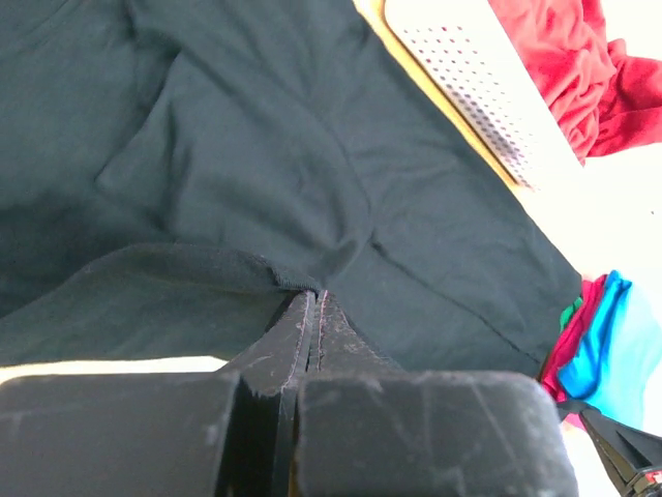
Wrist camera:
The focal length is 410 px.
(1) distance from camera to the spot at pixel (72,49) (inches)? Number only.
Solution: 7.8
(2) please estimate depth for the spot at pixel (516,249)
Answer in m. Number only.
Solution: 0.477
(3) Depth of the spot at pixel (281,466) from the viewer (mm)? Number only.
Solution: 62
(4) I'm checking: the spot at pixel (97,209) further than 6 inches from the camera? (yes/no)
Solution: Yes.
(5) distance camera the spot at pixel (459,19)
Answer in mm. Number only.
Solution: 235
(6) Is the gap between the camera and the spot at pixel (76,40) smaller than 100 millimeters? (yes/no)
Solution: No.
